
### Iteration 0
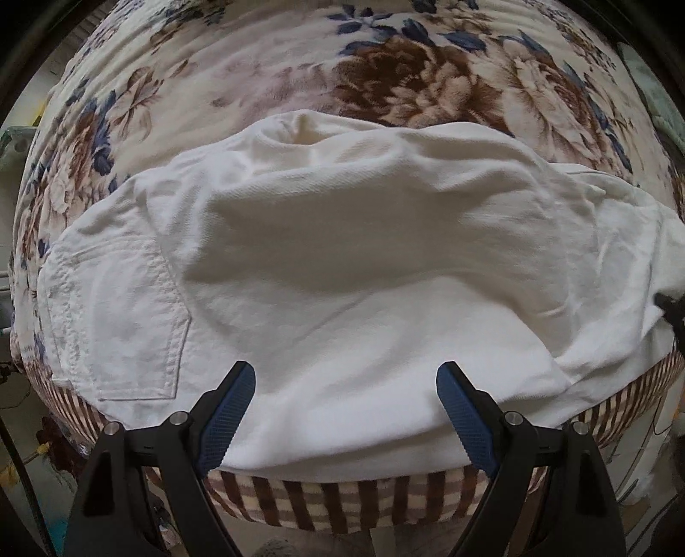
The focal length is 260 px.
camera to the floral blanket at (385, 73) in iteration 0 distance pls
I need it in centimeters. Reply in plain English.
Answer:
In camera coordinates, the floral blanket at (385, 73) in iteration 0 has a depth of 21.1 cm.

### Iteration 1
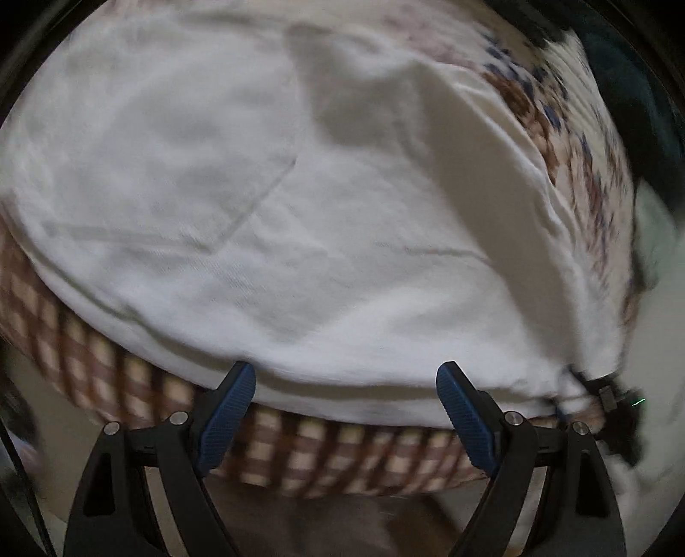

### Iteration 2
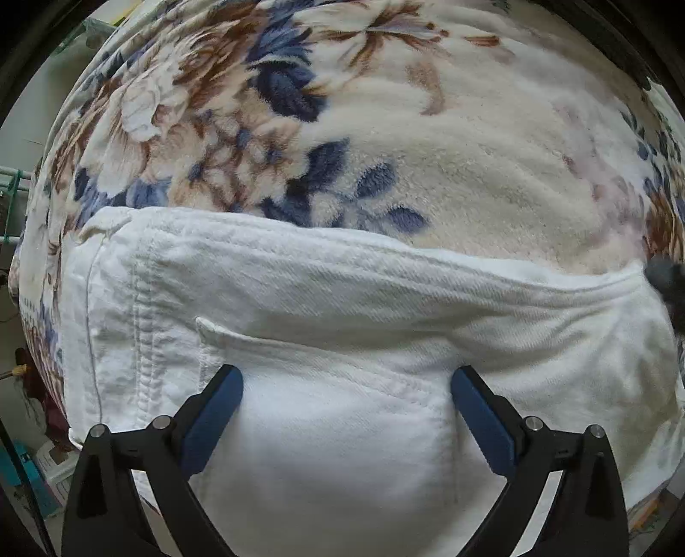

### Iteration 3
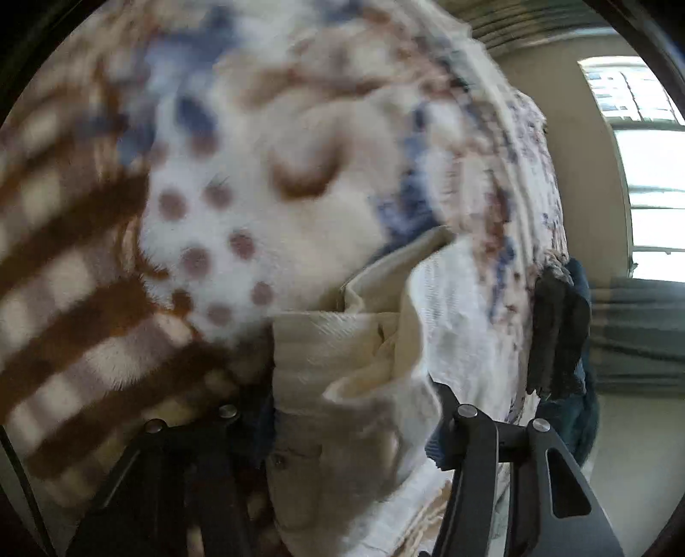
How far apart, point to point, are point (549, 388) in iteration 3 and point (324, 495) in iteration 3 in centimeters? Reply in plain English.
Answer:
Measured point to point, point (549, 388) in iteration 3 and point (324, 495) in iteration 3 are 50.9 cm apart.
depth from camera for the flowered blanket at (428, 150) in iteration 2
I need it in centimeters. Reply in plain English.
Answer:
The flowered blanket at (428, 150) in iteration 2 lies at roughly 11.7 cm from the camera.
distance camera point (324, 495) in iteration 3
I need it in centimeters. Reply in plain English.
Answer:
The camera's distance to point (324, 495) in iteration 3 comes out to 10.4 cm.
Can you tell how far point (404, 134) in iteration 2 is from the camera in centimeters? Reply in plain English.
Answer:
From where the picture was taken, point (404, 134) in iteration 2 is about 11.8 cm away.
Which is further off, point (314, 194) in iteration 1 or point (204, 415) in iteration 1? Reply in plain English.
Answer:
Seen from the camera, of point (314, 194) in iteration 1 and point (204, 415) in iteration 1 the further one is point (314, 194) in iteration 1.
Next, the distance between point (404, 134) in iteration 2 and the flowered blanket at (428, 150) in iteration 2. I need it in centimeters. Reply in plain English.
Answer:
A string stretched from point (404, 134) in iteration 2 to the flowered blanket at (428, 150) in iteration 2 would measure 1.6 cm.
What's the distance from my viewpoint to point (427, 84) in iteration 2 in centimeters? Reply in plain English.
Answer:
The camera's distance to point (427, 84) in iteration 2 comes out to 11.7 cm.
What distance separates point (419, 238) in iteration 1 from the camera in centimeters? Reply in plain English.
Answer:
The depth of point (419, 238) in iteration 1 is 14.7 cm.
